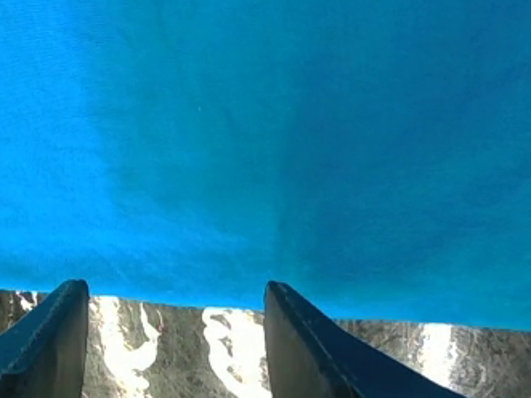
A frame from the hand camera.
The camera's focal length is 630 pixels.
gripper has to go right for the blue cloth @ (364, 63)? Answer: yes
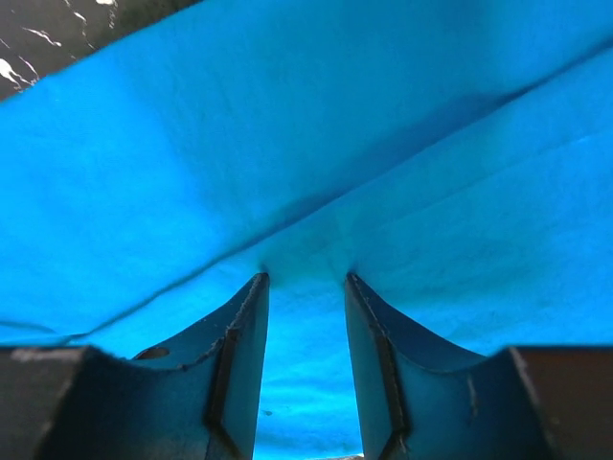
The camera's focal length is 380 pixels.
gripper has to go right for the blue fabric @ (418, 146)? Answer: yes
